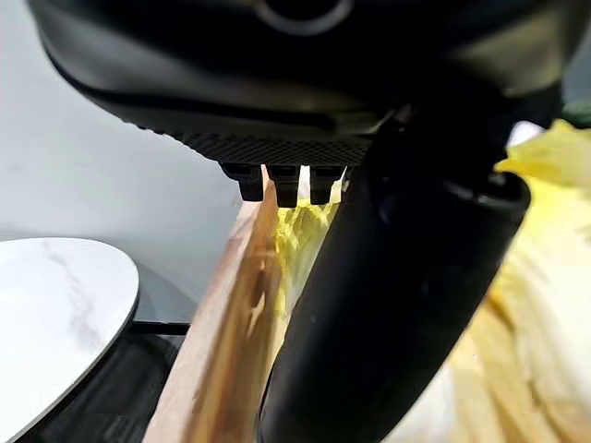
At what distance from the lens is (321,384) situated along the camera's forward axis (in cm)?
6.3

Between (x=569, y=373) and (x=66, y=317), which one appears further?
(x=66, y=317)

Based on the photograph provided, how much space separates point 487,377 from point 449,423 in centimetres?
2.6

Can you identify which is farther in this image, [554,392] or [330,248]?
[554,392]

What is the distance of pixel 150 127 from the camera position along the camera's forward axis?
6.3cm

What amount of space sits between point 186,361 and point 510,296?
159 mm

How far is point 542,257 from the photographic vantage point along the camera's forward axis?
13.9cm

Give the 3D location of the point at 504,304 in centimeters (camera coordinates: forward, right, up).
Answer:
(13.1, 9.1, -3.3)

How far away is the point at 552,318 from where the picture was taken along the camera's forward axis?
119 millimetres

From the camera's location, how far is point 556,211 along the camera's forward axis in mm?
163

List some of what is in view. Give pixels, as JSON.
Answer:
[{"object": "yellow leaves", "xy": [545, 277]}]

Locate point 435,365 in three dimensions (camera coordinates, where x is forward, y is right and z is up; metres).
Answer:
(0.057, 0.025, -0.027)

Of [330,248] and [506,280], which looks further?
[506,280]

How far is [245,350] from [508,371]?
0.128 metres

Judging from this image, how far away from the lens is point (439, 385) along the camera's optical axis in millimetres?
124

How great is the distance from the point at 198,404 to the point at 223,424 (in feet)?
0.061

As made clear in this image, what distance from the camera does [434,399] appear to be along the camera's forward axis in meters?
0.120

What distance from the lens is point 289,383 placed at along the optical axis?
0.234 ft
